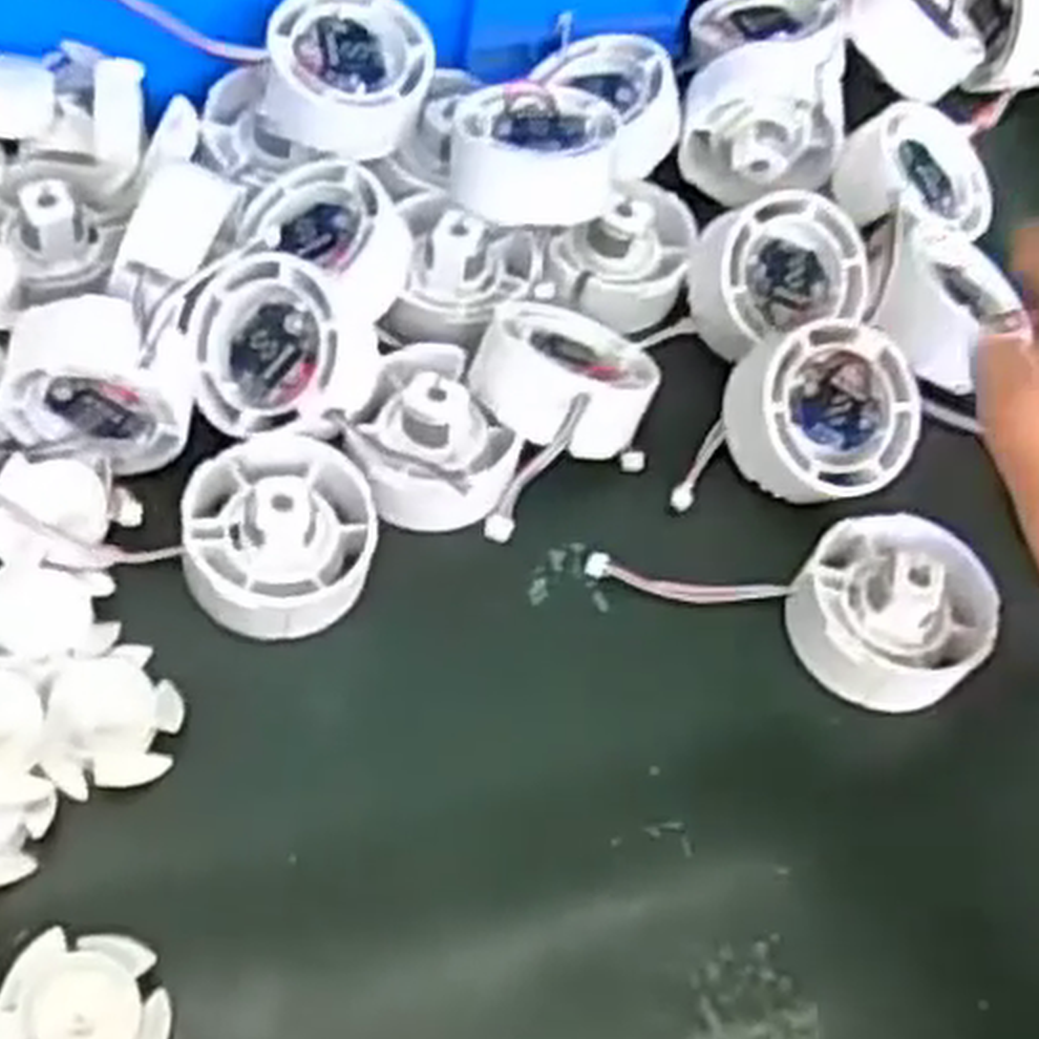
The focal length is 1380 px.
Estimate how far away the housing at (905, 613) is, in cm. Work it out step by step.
Edge pixels: (784, 613), (1000, 613)
Physical size ≈ 6.4 cm
Size in the image = 1000 - 784 = 216 px
Depth = focal length * physical size / size in the image = 1380 * 6.4 / 216 = 40.9 cm
